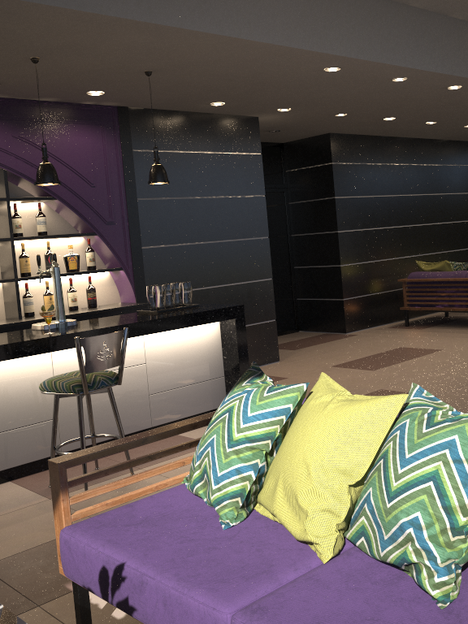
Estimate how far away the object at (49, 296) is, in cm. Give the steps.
Edges: (46, 280), (50, 311)
Real size ~ 27.7 cm
Size in the image = sqrt((50 - 46)**2 + (311 - 280)**2) = 31 px
Focal length ~ 720 px
Distance from the camera = focal length * real size / size in the image = 720 * 27.7 / 31 = 643.4 cm
